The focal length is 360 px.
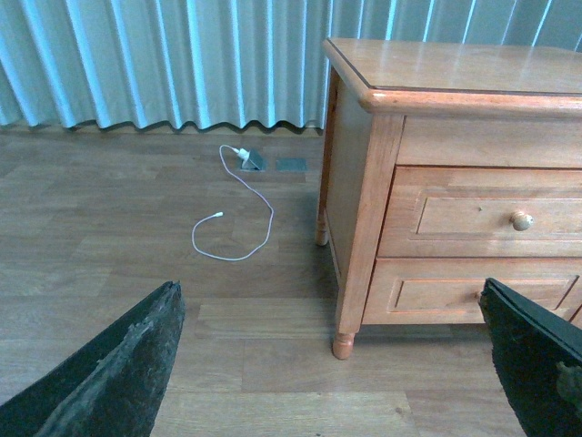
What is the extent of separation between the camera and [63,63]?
1.52 metres

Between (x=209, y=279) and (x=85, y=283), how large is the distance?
30.0cm

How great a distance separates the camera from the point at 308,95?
166.5 cm

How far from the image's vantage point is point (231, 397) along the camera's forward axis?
2.100 feet

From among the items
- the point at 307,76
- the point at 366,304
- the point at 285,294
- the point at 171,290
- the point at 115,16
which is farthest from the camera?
the point at 307,76

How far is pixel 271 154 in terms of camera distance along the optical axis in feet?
5.08

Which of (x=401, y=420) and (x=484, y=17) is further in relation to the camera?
(x=484, y=17)

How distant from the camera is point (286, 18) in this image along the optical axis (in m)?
1.47

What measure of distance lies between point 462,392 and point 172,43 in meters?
1.55

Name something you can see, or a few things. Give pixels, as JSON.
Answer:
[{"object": "thin white cable", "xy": [218, 215]}]

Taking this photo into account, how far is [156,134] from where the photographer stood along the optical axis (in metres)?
1.73

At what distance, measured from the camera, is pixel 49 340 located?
0.73m

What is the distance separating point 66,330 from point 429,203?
75.4 centimetres

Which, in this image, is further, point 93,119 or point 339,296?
point 93,119

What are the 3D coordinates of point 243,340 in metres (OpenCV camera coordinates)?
(-0.098, 0.239, 0.744)

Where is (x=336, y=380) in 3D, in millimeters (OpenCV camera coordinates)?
(86, 290, 670)

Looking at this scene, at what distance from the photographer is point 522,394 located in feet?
0.27

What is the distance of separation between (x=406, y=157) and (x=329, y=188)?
0.41m
